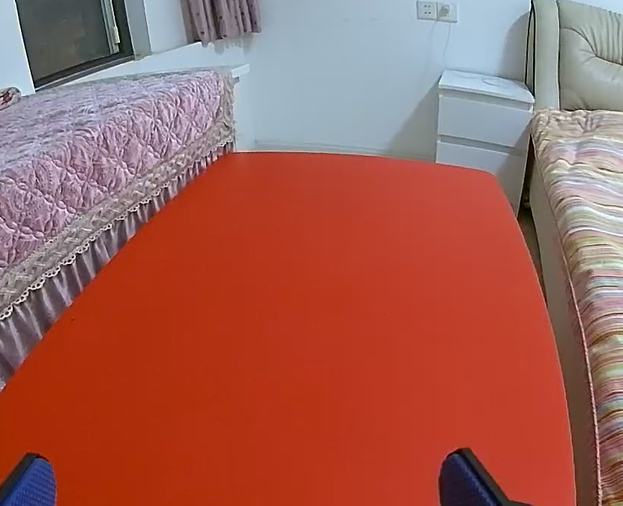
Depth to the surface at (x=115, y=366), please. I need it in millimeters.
Its depth is about 401 millimeters.
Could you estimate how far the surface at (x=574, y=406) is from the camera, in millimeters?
I'd say 543 millimeters.
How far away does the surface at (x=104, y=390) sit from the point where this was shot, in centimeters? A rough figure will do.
Approximately 37 centimeters.
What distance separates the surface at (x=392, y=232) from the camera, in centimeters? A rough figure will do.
About 60 centimeters from the camera.
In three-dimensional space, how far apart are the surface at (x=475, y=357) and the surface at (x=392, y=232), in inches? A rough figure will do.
Close to 9 inches.
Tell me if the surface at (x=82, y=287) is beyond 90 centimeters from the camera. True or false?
False
